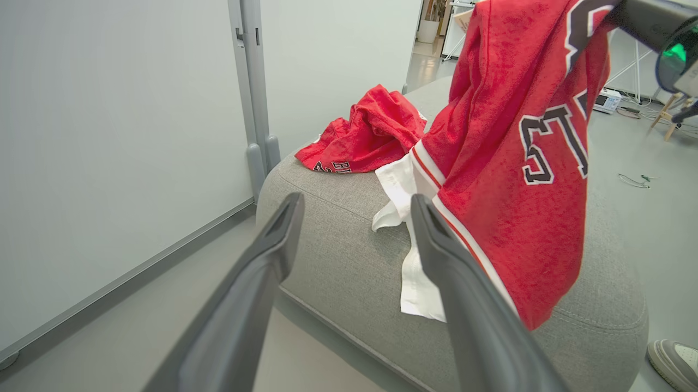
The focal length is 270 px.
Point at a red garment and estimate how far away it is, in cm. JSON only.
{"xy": [365, 136], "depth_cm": 38.6}
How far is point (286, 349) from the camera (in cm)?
51.2
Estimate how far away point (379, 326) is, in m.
0.372
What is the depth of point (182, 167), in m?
0.560
